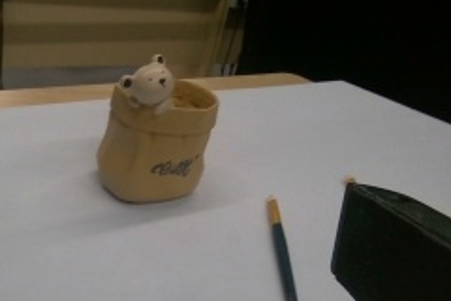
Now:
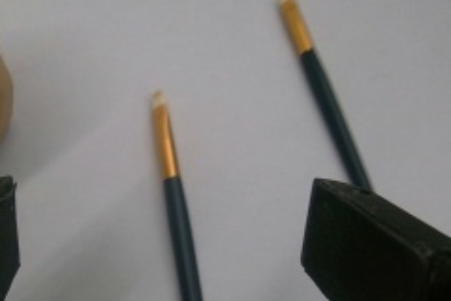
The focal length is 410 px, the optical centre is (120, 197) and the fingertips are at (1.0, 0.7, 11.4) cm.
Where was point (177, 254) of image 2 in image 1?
[277, 254]
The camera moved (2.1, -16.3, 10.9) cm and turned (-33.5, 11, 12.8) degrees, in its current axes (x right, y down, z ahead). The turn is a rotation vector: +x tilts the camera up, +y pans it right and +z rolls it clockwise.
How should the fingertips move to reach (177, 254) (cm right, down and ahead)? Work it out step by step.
Same point in image 1: (277, 254)
Lens distortion: small
Without the rotation = (277, 254) rotated by (33.5, -11, -12.8) degrees = (184, -26)
Parallax in y = -26 - 254 = -280 px
Pixels from centre = -26 - 197 = -223 px
Depth = (focal length * move down - pixels from centre * move ahead) / parallax = (410 * (-16.3) - (-223) * 10.9) / (-280) = (-6683 - (-2430.7)) / (-280) = -4252.3 / (-280) = 15.2 cm
Right of the camera = (x - centre x) * depth / focal length = (177 - 120) * 15.2 / 410 = 2.1 cm
Down from the camera = (y - centre y) * depth / focal length = (254 - 197) * 15.2 / 410 = 2.1 cm
From the fingertips = (right, down, depth) - fingertips = (2.1, 2.1, 15.2) - (1.0, 0.7, 11.4) = (1.1, 1.4, 3.8) cm
Is that point where the fingertips would close? no
